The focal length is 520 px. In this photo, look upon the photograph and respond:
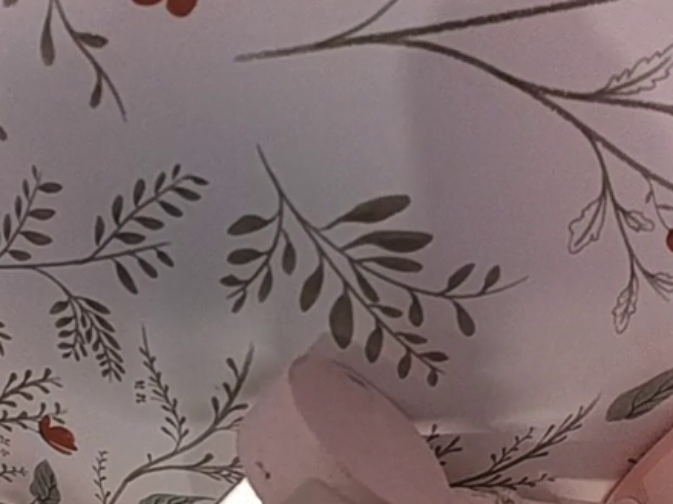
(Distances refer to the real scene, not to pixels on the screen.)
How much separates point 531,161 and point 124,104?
0.234ft

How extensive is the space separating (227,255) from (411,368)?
0.136ft

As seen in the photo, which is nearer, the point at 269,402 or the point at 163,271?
the point at 269,402

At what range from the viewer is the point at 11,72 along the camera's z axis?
86 mm

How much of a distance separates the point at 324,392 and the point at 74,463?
0.287 ft

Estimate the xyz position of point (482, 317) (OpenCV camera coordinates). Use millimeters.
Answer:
(27, 12, 94)

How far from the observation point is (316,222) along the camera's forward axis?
0.09 m

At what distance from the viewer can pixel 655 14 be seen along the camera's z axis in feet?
0.23

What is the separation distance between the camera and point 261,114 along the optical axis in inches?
3.36

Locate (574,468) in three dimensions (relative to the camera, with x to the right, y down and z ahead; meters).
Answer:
(0.055, 0.048, 0.104)

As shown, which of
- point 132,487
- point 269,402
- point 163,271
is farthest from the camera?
point 132,487

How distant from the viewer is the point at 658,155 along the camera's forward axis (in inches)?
3.12

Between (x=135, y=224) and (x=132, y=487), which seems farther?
(x=132, y=487)

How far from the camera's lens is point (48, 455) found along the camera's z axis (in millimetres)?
123

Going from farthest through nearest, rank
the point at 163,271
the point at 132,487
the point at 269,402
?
the point at 132,487, the point at 163,271, the point at 269,402

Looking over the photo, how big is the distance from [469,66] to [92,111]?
0.219 ft

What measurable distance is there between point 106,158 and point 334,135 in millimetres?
43

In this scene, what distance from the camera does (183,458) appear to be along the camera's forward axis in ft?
0.38

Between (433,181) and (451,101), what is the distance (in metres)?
0.01

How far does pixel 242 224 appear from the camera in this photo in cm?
9.3

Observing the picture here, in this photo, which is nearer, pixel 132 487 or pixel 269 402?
pixel 269 402

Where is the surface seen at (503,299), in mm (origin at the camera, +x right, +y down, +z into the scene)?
(31, 8, 92)

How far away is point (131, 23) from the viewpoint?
0.08m
